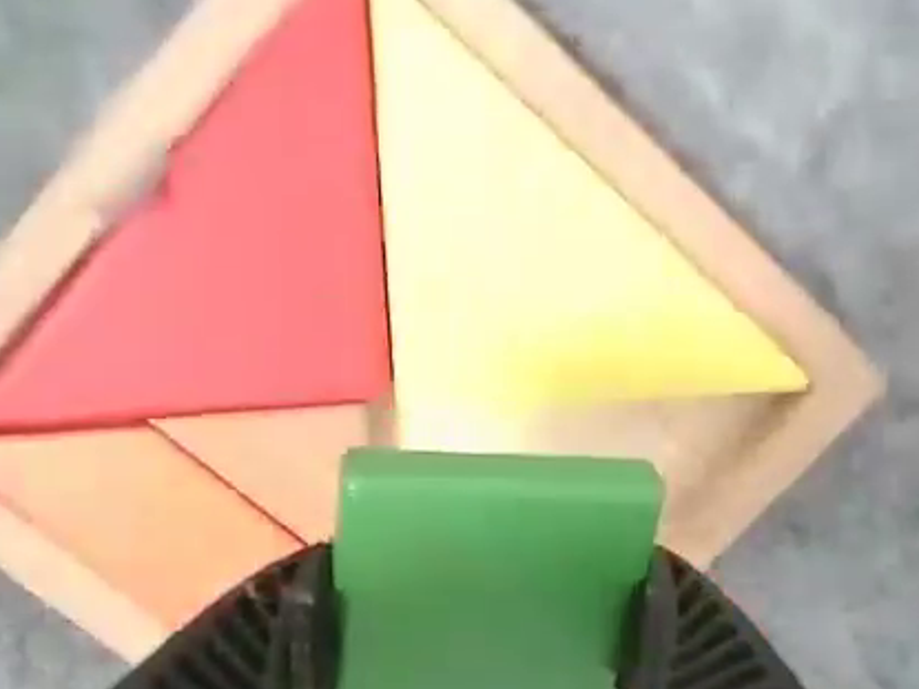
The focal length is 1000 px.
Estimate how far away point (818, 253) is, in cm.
17.0
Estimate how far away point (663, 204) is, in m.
0.160
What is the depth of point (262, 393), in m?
0.161
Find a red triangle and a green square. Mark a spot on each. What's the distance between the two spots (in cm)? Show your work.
Red triangle: pixel (229, 264), depth ≈ 15.7 cm
Green square: pixel (490, 592), depth ≈ 12.2 cm
Gap across the image ≈ 6.1 cm
Depth gap = 15.7 − 12.2 = 3.5 cm
Distance = √(gap across the image² + depth gap²) = √(6.1² + 3.5²) = 7.0 cm
